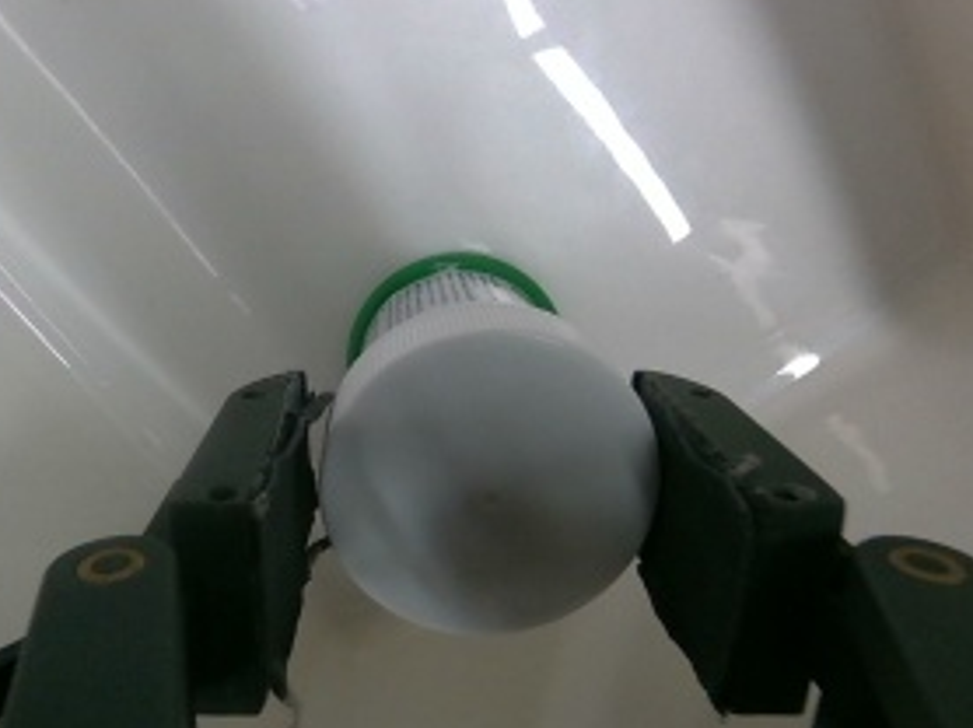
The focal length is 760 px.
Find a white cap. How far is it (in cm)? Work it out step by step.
Location: (488, 467)
Edge pixels: (323, 469), (656, 469)
Apparent size = 656 − 323 = 333 px
Real size ≈ 3.8 cm
Depth = focal length × real size ÷ apparent size = 760 × 3.8 ÷ 333 = 8.7 cm
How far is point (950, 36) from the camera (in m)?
0.123
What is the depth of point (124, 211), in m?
0.135
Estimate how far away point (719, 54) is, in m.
0.127
